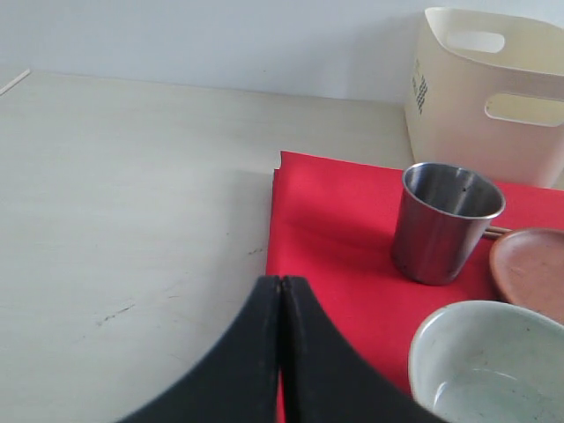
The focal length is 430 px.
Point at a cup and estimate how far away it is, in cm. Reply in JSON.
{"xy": [449, 204], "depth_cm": 37.4}
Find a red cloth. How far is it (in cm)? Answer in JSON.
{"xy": [333, 218], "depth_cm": 40.4}
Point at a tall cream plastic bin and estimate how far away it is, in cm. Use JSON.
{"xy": [485, 105], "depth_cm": 42.8}
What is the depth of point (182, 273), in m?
0.357
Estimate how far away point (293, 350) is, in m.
0.082
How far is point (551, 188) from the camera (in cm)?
50.7
